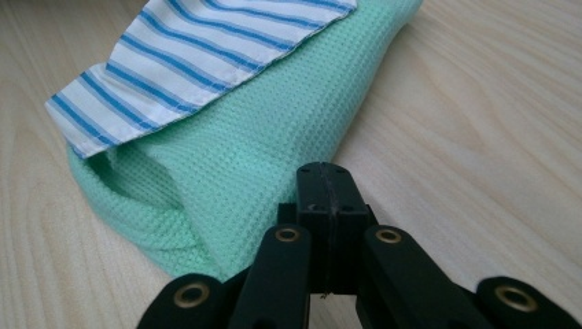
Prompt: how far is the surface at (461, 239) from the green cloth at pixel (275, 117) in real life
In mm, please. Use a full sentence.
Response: The 3D distance between the green cloth at pixel (275, 117) and the surface at (461, 239) comes to 83 mm.

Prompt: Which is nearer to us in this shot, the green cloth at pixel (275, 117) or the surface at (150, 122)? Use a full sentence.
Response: The nearer to the camera, of the green cloth at pixel (275, 117) and the surface at (150, 122), is the green cloth at pixel (275, 117).

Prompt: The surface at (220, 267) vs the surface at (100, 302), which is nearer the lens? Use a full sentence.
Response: Depth-wise, of the surface at (220, 267) and the surface at (100, 302), the nearer is the surface at (220, 267).

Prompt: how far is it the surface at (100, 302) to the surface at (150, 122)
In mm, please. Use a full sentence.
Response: The real-world distance between the surface at (100, 302) and the surface at (150, 122) is approximately 74 mm.

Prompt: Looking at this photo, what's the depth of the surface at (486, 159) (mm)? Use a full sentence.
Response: The range from the camera to the surface at (486, 159) is 124 mm.

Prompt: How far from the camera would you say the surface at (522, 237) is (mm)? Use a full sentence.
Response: In camera coordinates, the surface at (522, 237) has a depth of 109 mm.

